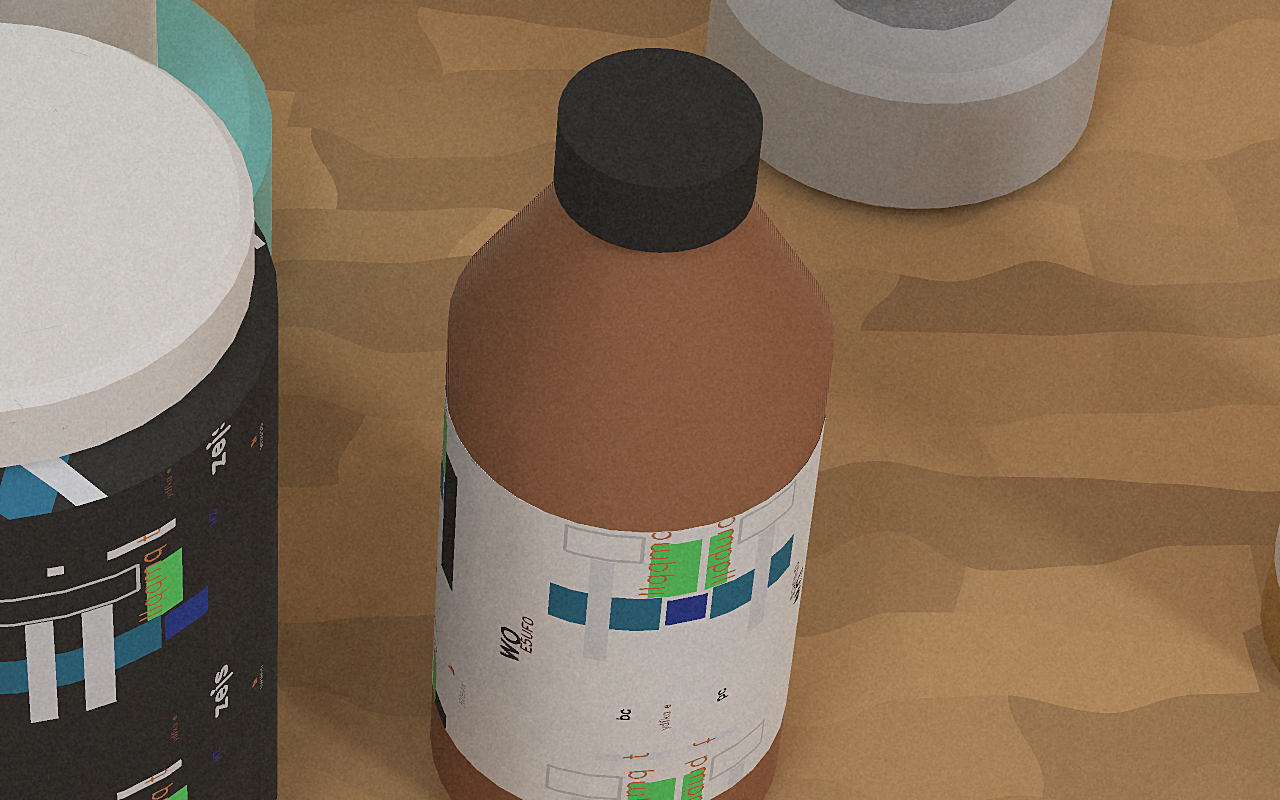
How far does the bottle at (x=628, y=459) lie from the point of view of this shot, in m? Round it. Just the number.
0.63
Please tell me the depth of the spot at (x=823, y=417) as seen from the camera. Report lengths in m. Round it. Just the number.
0.66
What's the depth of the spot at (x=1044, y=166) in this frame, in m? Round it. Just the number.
0.82
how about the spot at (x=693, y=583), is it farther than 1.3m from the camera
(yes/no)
no
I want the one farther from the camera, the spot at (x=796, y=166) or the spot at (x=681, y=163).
spot at (x=796, y=166)
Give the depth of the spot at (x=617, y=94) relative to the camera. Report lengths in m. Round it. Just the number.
0.62
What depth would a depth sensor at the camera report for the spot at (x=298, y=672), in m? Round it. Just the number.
0.73
